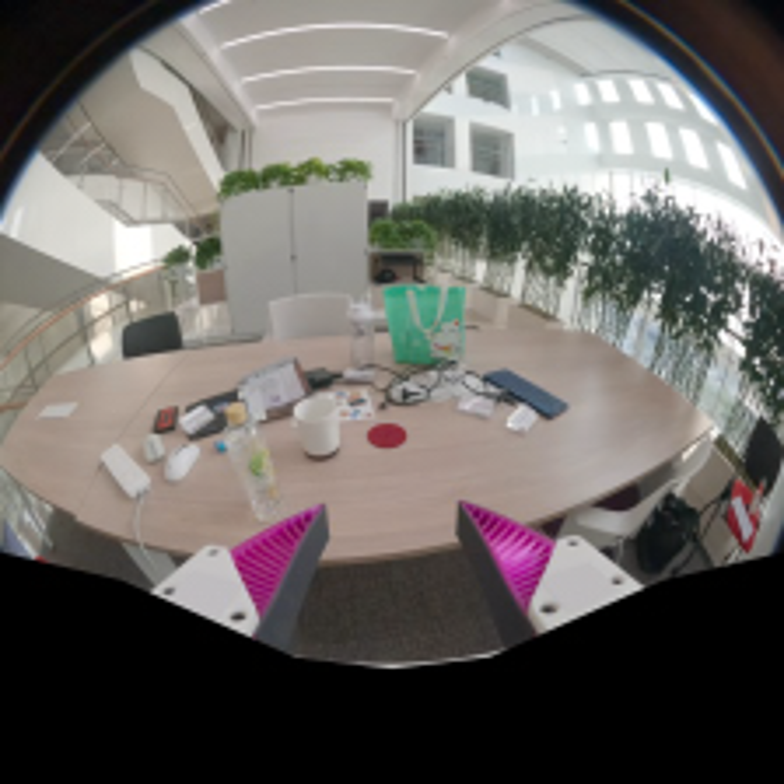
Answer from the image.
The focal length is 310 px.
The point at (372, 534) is 0.0 centimeters above the table.
